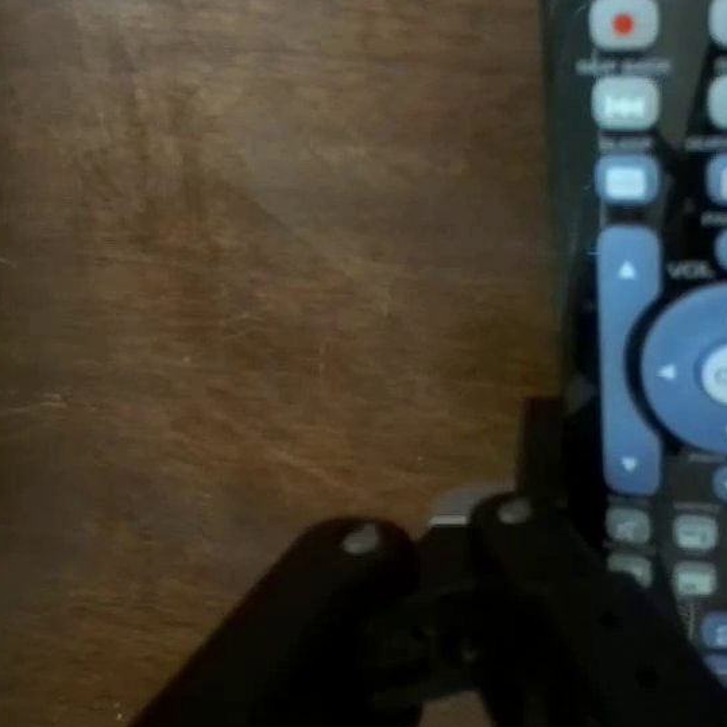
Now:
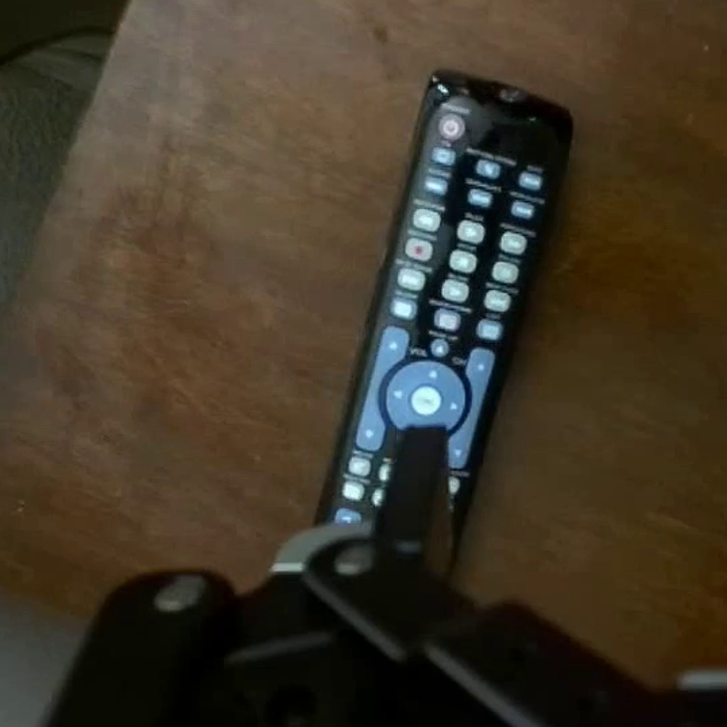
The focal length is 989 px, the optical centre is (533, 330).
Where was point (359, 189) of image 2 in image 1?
[461, 20]
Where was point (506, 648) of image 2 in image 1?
on the gripper
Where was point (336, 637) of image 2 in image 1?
on the gripper
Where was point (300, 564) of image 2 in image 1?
on the gripper
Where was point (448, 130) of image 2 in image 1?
out of view
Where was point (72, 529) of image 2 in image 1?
hidden
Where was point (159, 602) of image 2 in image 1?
on the gripper
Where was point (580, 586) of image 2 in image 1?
out of view
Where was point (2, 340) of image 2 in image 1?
out of view
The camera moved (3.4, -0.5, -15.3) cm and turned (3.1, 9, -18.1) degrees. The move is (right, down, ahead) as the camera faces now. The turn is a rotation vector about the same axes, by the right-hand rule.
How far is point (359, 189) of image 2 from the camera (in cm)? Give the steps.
Same point in image 1: (461, 20)
Lens distortion: small
With the camera's turn undone = (461, 20) rotated by (-3.1, -9, 18.1) degrees = (400, 41)
Shift in y = 41 - 189 = -148 px
Pixels from centre = 41 - 330 = -289 px
Depth = (focal length * move down - pixels from centre * move ahead) / shift = (989 * (-0.5) - (-289) * (-15.3)) / (-148) = (-494.5 - 4421.7) / (-148) = -4916.2 / (-148) = 33.2 cm
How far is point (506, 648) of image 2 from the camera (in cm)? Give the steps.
Same point in image 1: it moves with the camera, so can't triangulate
Estimated depth ~ 9.2 cm
